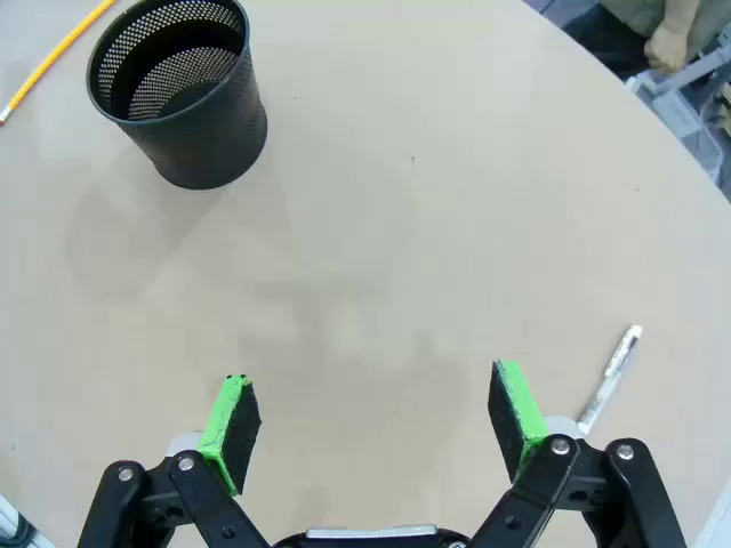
### Measured from the camera, is the holder located at (182, 93) farther than point (661, 514)? Write 1 for yes and 0 for no.
1

### Measured from the camera, is point (264, 381) farther than the silver-grey pen located at (609, 372)? Write 1 for yes and 0 for no.
0

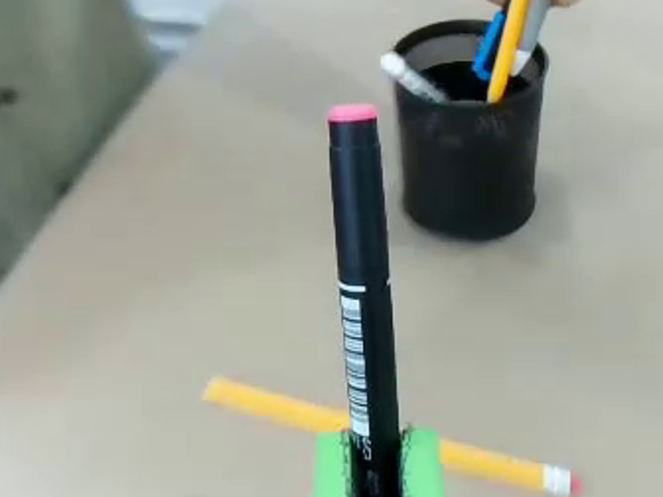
### Measured from the camera, is point (218, 476) farther than point (294, 298)? Write 1 for yes and 0 for no.
0

### Measured from the camera, is the slim dark red-ended pen located at (360, 314) farther than point (476, 241)? Write 1 for yes and 0 for no.
0

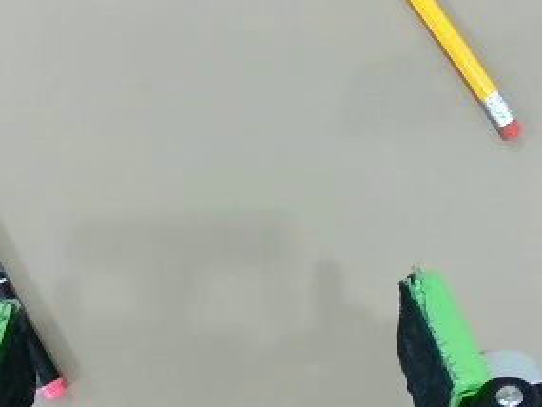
### Measured from the camera, is point (2, 400) farther than point (345, 318)? Write 1 for yes and 0 for no.
0

